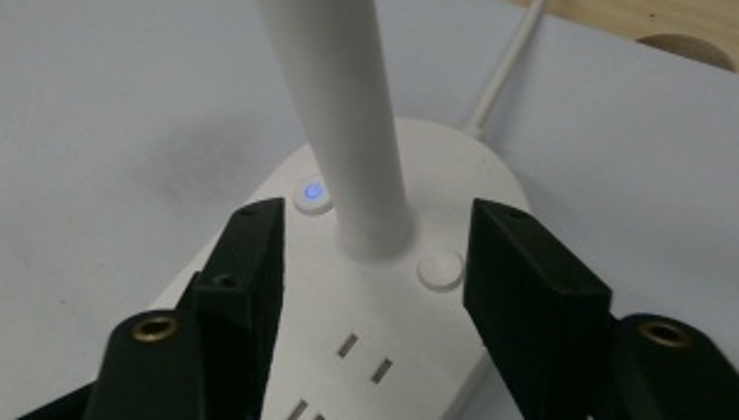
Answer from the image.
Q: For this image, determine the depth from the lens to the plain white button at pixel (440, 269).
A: Depth: 16.6 cm.
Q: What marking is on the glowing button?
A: A power symbol
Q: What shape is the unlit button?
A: Round
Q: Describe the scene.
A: A white device with an upright post, two buttons and narrow slots in its base sits on a pale surface. A white cable runs from the back of the base, and a bit of light wood shows at the top right. Black gripper fingers are on either side of the base.
